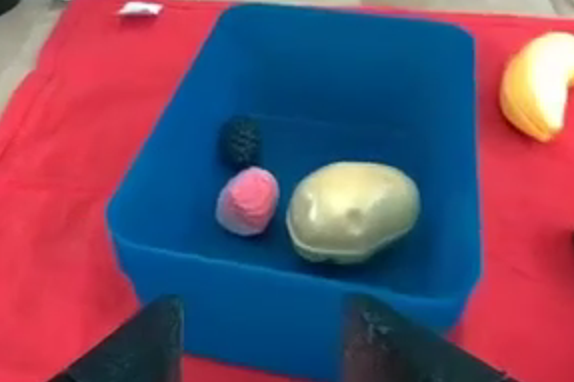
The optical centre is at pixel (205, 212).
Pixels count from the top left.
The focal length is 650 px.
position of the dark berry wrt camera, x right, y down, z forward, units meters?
[0.022, -0.037, 0.334]
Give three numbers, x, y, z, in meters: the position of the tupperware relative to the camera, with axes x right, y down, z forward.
[0.008, 0.031, 0.222]
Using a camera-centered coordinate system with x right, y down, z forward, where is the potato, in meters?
[0.061, 0.001, 0.270]
